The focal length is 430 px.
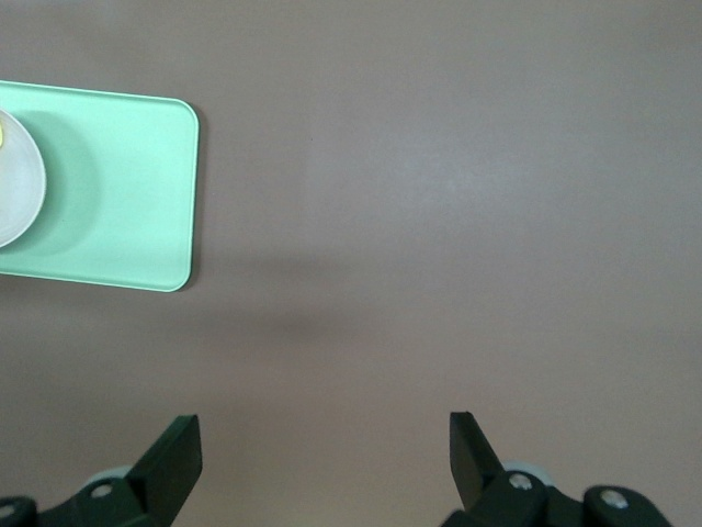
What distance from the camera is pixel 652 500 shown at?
62.4 centimetres

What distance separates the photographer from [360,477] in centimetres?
63.7

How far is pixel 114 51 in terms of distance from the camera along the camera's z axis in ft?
1.875

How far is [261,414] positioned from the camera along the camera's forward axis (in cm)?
63.0

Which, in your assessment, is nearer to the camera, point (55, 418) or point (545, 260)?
point (545, 260)

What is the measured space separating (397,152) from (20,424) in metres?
0.700

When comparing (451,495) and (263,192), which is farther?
(451,495)

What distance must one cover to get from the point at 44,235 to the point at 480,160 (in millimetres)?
624

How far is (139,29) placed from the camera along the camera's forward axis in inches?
22.31

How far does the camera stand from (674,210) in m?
0.571

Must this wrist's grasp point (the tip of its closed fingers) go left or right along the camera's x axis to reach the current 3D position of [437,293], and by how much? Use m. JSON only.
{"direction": "right", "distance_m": 0.128}

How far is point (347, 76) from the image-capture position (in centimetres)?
56.5

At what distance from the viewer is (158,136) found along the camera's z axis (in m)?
0.582

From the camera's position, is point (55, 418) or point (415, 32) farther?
point (55, 418)

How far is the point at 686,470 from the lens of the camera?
2.023 feet

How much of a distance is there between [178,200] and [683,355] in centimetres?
74.5

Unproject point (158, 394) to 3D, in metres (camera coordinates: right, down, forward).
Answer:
(-0.293, 0.194, 0.632)

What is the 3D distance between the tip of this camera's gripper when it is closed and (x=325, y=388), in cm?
47.4

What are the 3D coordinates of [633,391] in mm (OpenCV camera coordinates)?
(402, 181, 604)

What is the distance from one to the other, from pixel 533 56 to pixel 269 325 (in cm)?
51.2

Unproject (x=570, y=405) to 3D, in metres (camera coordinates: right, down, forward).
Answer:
(0.315, 0.204, 0.611)

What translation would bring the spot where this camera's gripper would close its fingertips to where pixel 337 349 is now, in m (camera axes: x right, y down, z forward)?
(-0.013, 0.062, 0.449)

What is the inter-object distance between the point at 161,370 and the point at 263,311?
18.1 cm

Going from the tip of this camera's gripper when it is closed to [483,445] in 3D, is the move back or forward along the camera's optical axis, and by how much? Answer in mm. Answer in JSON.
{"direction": "back", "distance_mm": 40}

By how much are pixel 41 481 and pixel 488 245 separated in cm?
77.0
